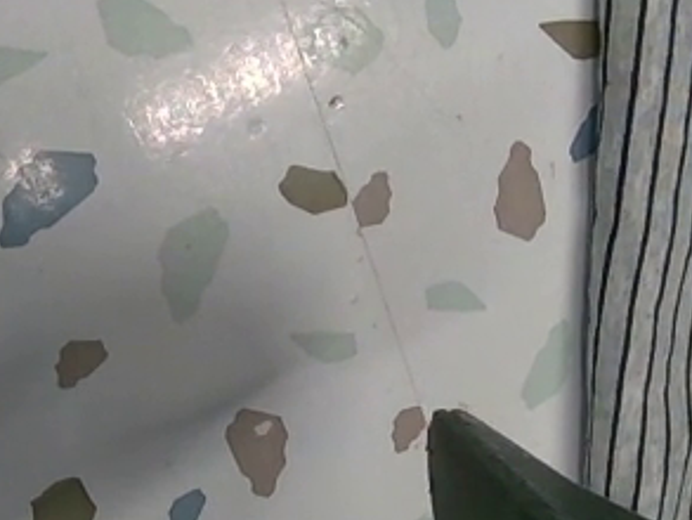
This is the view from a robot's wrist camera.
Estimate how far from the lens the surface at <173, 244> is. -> around 6.1 inches
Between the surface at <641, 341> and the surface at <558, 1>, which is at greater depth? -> the surface at <641, 341>
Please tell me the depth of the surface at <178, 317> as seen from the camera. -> around 6.3 inches
